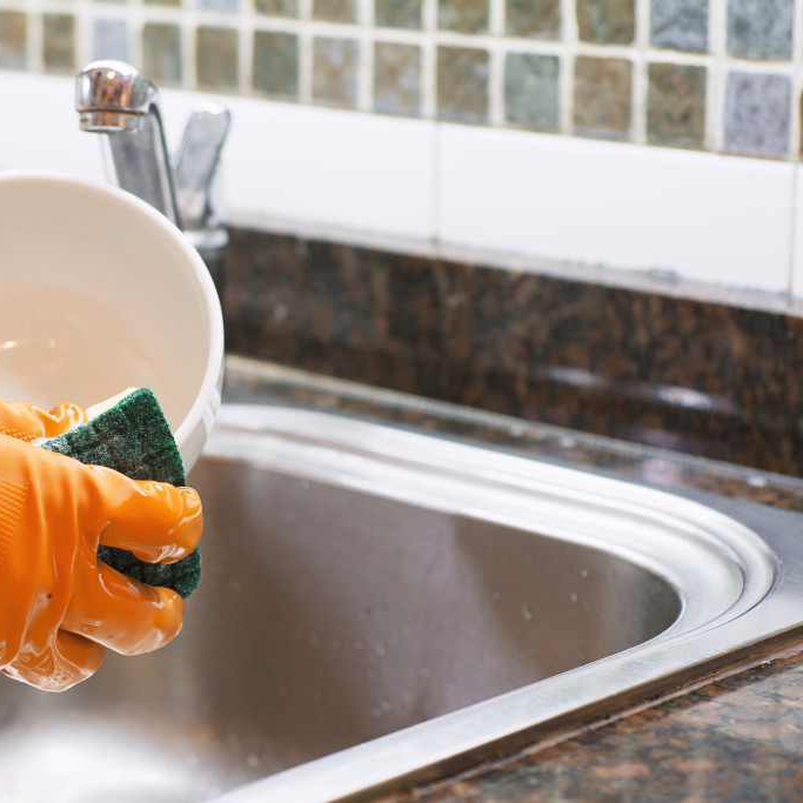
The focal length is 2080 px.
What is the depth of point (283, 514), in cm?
98.9
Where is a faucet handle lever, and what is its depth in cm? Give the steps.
Location: (199, 164)
Edge pixels: (187, 229), (211, 104)
Apparent span = √((211 - 187)² + (229 - 104)²) = 127 px
True span ≈ 5.9 cm
Distance from the camera = focal length · true span / apparent span = 2080 · 5.9 / 127 = 96.6 cm
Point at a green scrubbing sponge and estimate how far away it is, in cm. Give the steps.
Location: (134, 457)
Edge pixels: (114, 405), (185, 597)
Apparent span = √((185 - 114)² + (597 - 405)²) = 205 px
True span ≈ 7.4 cm
Distance from the camera = focal length · true span / apparent span = 2080 · 7.4 / 205 = 75.1 cm
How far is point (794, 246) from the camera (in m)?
0.925
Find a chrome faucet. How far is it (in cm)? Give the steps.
Location: (148, 152)
Edge pixels: (91, 65), (225, 243)
Apparent span = √((225 - 91)² + (243 - 65)²) = 223 px
True span ≈ 10.0 cm
Distance from the camera = focal length · true span / apparent span = 2080 · 10.0 / 223 = 93.3 cm
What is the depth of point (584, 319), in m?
0.963
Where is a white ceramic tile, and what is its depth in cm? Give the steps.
Location: (619, 205)
Edge pixels: (441, 181), (790, 232)
Apparent span = √((790 - 441)² + (232 - 181)²) = 353 px
True span ≈ 16.4 cm
Distance from the camera = focal length · true span / apparent span = 2080 · 16.4 / 353 = 96.6 cm
